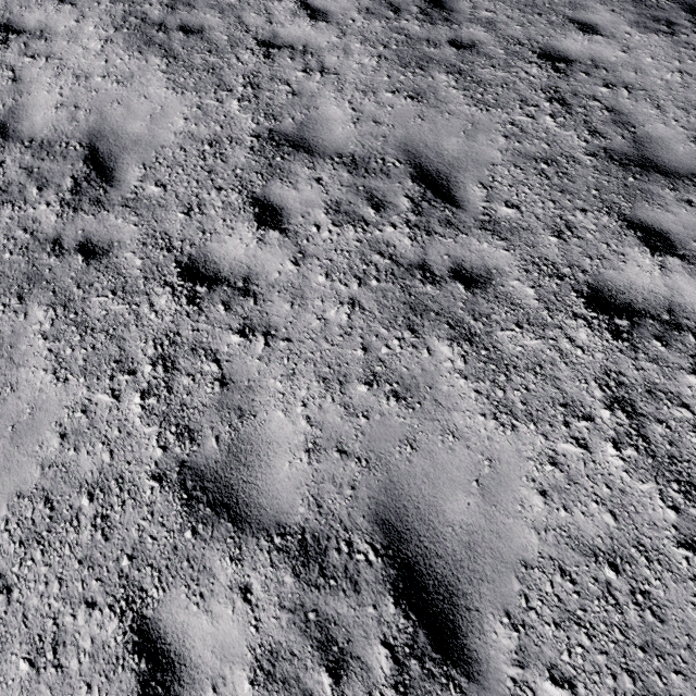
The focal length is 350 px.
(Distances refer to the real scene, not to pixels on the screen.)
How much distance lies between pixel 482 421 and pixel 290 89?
5005mm

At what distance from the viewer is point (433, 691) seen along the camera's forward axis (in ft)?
7.61

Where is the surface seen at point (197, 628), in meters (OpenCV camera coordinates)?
(-1.10, 2.04, 2.54)

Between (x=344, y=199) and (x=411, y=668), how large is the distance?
427 cm

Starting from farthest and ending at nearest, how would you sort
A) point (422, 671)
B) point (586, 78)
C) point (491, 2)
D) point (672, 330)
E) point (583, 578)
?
point (491, 2), point (586, 78), point (672, 330), point (583, 578), point (422, 671)

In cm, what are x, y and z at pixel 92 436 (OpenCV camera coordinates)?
(-229, 80, 313)

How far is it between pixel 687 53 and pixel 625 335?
5.04 meters

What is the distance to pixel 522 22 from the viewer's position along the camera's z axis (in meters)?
5.41

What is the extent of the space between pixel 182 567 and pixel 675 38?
916cm

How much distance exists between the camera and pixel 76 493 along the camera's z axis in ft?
9.70

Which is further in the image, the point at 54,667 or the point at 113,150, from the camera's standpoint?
the point at 113,150

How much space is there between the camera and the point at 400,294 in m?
3.52

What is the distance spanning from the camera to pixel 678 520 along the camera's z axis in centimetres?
263

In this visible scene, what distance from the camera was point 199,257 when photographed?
3.80 m

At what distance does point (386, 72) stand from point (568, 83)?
2.49 meters

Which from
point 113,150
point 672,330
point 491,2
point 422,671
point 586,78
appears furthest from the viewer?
point 491,2

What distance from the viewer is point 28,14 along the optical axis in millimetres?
5629

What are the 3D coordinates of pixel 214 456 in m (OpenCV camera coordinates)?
(-1.15, 0.93, 2.99)

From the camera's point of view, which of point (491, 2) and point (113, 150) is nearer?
point (113, 150)

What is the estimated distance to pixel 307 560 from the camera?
2654 mm

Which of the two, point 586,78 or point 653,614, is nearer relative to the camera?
point 653,614

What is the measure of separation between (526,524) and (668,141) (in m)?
4.91

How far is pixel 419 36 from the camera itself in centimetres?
529
